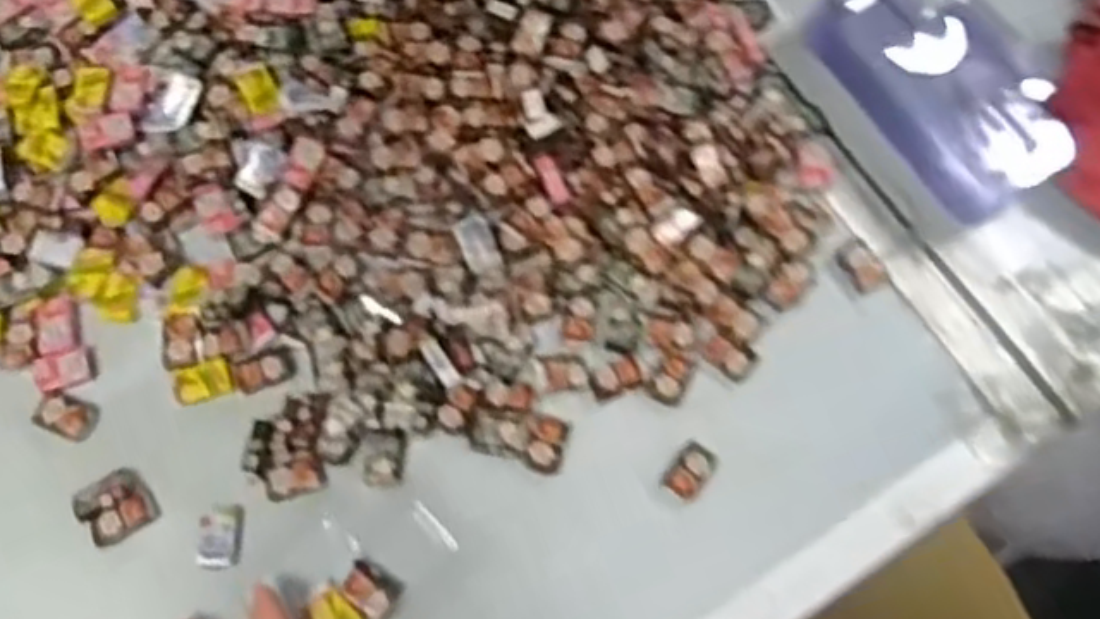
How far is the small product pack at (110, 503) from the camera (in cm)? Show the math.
Edges: (82, 525), (148, 485)
Physical size ≈ 3.6 cm
Apparent size = √((148 − 82)² + (525 − 485)²) = 77 px
Focal length ≈ 1080 px
Depth = focal length × physical size ÷ apparent size = 1080 × 3.6 ÷ 77 = 50.5 cm
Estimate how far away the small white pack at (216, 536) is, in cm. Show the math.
Edges: (220, 506), (220, 569)
Physical size ≈ 2.9 cm
Apparent size = 569 − 506 = 63 px
Depth = focal length × physical size ÷ apparent size = 1080 × 2.9 ÷ 63 = 49.7 cm
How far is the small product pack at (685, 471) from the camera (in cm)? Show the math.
Edges: (706, 447), (673, 496)
Physical size ≈ 2.8 cm
Apparent size = √((706 − 673)² + (496 − 447)²) = 59 px
Depth = focal length × physical size ÷ apparent size = 1080 × 2.8 ÷ 59 = 51.3 cm
